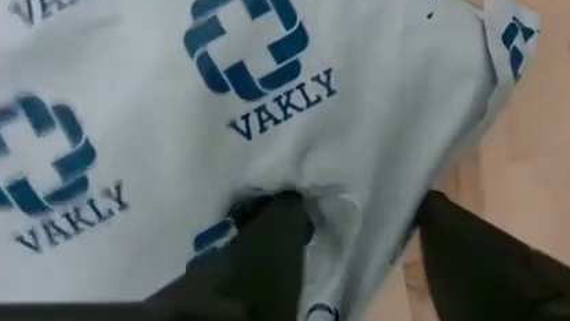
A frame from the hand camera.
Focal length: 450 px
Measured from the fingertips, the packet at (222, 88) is 4.7 centimetres away.
